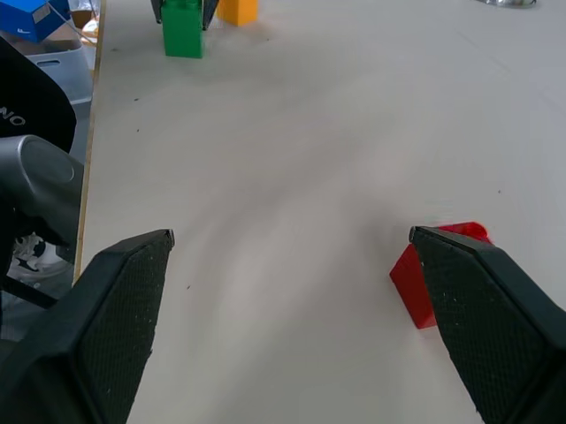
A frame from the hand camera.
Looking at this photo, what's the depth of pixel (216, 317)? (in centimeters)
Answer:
15.8 cm
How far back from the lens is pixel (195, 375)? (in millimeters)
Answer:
138 mm
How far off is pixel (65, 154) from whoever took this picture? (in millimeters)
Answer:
436 mm
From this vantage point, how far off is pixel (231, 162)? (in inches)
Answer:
8.8 in
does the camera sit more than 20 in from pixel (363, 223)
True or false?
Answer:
false
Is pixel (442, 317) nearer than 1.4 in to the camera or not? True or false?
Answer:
false
